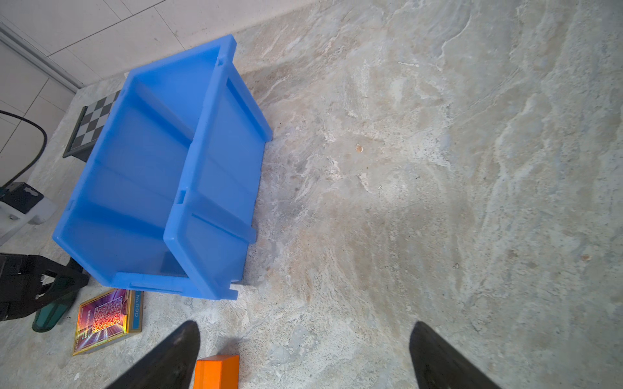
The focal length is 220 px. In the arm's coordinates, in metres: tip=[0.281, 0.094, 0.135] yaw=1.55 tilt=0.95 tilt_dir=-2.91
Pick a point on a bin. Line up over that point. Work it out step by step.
Bin: pixel (154, 227)
Spot straight below the gripper: (345, 322)
Gap right in the picture ≈ -0.237 m
Gap up in the picture ≈ 0.107 m
Picture right, in the arm's axes = (cos(yaw), sin(yaw)) = (cos(1.55), sin(1.55)) = (0.021, 1.000)
Picture up, in the arm's axes = (-sin(yaw), cos(yaw)) = (-1.000, 0.021)
Move = gap right × picture right + gap up × picture up = -0.237 × (0.021, 1.000) + 0.107 × (-1.000, 0.021) = (-0.112, -0.235) m
Goal = tip + move = (0.281, 0.094) + (-0.112, -0.235) = (0.169, -0.141) m
Length of the move = √((-0.112)² + (-0.235)²) = 0.260 m
Lined up to begin with (within 0.02 m)? 0.260 ≥ 0.02, so no
